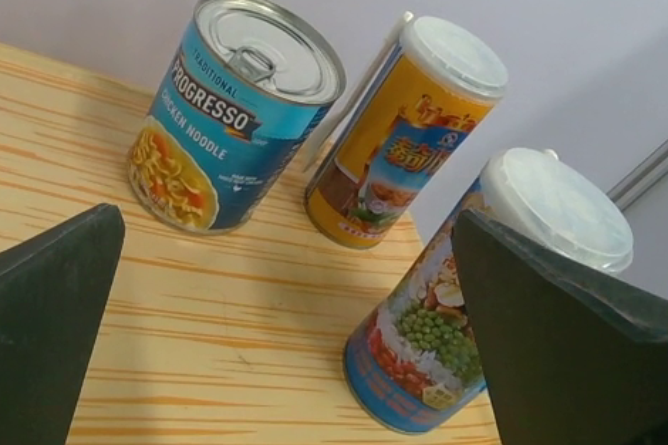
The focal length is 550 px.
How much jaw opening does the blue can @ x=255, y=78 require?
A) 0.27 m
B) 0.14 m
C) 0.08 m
C)
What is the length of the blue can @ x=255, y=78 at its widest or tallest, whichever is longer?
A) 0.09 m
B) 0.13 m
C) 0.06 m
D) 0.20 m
B)
